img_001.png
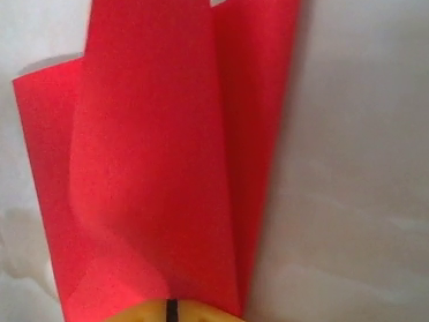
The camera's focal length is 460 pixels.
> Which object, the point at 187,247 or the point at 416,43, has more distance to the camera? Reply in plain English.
The point at 187,247 is farther.
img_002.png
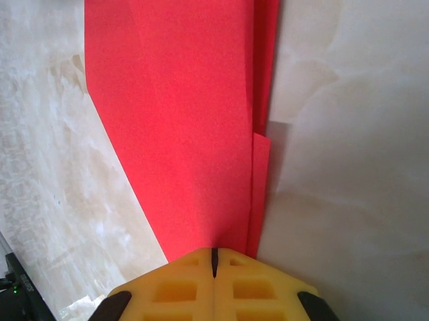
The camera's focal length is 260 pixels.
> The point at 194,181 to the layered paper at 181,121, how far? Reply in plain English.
Around 0.8 inches.
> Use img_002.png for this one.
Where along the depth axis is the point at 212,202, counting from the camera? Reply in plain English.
It's roughly 3.4 inches from the lens.
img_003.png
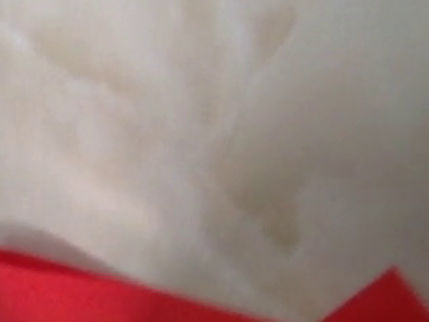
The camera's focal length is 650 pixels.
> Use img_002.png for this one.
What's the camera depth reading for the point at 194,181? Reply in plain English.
The depth is 3.5 inches.
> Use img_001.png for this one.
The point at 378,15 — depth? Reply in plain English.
It's 2.6 inches away.
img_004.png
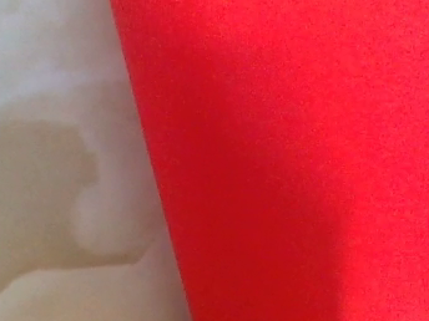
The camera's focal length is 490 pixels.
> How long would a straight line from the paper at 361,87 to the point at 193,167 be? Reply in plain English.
Estimated: 1.3 inches.
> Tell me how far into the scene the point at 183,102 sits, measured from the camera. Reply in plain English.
Its depth is about 3.0 inches.
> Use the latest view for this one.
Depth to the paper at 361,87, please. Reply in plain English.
Somewhere near 3.4 inches.
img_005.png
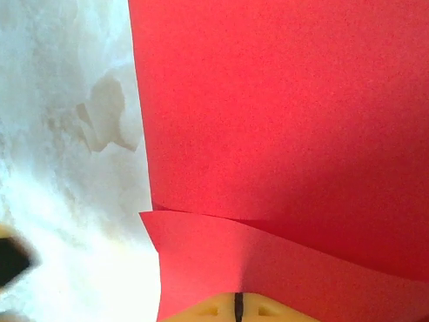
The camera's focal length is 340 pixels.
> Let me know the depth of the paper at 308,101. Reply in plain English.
2.8 inches, roughly.
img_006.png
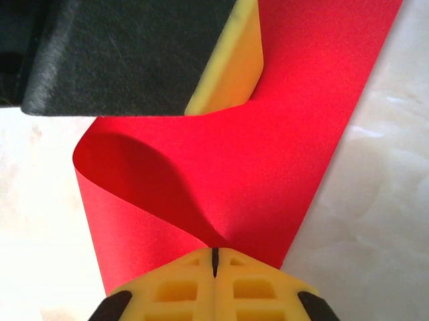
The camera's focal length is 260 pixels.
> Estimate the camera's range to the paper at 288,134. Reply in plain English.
3.7 inches, roughly.
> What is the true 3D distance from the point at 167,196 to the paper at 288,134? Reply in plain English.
Close to 2.1 inches.
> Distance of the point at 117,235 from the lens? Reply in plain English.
The depth is 4.3 inches.
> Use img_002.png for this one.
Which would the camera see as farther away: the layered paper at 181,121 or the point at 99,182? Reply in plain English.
The point at 99,182 is further away.
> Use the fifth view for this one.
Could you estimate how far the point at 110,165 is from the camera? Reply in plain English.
Looks like 5.4 inches.
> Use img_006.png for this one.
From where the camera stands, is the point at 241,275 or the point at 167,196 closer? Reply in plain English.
Closer: the point at 241,275
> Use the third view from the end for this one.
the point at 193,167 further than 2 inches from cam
yep
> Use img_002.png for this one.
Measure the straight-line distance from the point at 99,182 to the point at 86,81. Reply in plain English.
~2.2 inches
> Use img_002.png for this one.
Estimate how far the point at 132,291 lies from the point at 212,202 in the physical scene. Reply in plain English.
I get 1.4 inches.
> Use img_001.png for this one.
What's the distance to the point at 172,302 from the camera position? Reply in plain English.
I'd estimate 3.5 inches.
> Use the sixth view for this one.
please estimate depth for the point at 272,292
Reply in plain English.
I'd estimate 2.6 inches.
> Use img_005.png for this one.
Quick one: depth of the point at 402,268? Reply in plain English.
Close to 2.4 inches.
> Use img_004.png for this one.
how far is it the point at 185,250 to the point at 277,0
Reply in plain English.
Somewhere around 1.7 inches.
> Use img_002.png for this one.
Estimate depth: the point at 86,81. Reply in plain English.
Close to 5.1 inches.
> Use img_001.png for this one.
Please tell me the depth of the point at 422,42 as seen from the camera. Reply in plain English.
The point at 422,42 sits about 2.5 inches away.
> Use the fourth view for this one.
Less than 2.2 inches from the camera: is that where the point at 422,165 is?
nope
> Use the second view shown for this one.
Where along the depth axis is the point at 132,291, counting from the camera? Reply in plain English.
Its depth is about 2.5 inches.
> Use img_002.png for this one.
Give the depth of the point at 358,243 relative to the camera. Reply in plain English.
I'd estimate 2.4 inches.
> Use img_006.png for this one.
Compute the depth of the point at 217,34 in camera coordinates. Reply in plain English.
Estimated at 2.5 inches.
